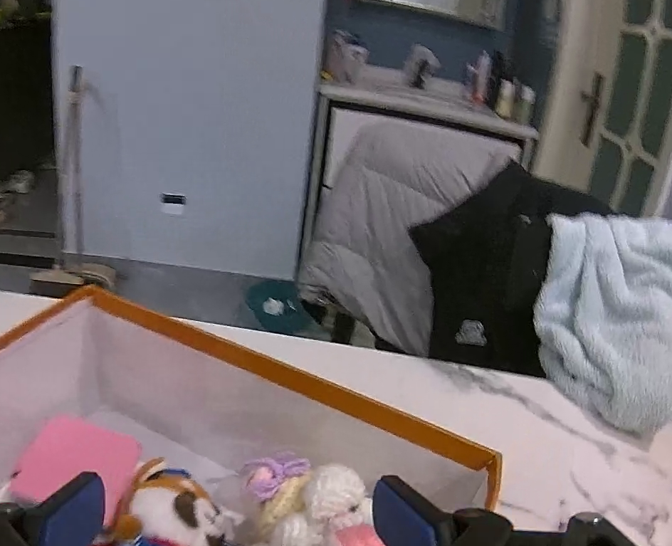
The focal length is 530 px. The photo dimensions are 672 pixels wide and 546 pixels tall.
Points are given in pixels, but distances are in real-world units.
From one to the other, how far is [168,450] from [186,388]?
63mm

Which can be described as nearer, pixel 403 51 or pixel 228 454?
pixel 228 454

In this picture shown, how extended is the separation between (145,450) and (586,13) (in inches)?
70.97

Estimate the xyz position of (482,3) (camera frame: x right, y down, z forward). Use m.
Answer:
(0.680, -1.192, 2.083)

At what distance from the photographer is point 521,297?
0.610 metres

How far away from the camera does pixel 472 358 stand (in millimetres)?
762

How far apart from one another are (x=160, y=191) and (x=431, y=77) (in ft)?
4.013

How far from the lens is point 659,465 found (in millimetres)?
451

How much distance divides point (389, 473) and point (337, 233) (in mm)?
631

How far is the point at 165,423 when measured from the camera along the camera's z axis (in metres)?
0.372

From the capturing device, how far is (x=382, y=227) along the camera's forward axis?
87.0 cm

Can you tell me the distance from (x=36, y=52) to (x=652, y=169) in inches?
126.81

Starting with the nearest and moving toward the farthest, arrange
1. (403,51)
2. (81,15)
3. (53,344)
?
(53,344) < (81,15) < (403,51)

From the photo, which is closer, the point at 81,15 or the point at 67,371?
the point at 67,371

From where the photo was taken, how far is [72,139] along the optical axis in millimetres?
1657

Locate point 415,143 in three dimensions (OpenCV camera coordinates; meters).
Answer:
(0.136, -0.218, 0.872)

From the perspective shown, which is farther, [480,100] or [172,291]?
[480,100]

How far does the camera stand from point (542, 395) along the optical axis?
522mm

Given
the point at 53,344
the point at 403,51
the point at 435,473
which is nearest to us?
the point at 435,473

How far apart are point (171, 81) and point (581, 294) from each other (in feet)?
4.973

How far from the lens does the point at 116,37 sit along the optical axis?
5.165 ft

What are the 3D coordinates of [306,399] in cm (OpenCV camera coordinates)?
(-1.7, 7.4, 30.8)

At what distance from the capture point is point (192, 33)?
1590mm
